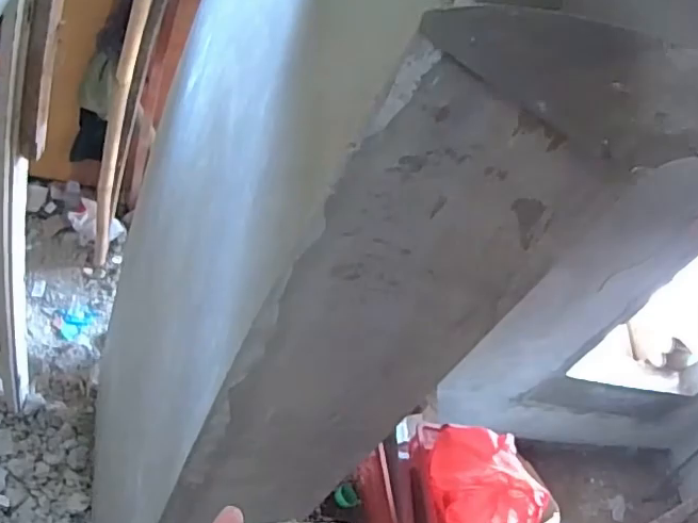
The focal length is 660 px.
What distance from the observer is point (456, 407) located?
2.28 metres

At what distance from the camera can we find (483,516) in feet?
4.92

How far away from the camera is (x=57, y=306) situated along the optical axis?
2.75 metres

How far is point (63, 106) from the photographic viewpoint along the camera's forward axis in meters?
2.68
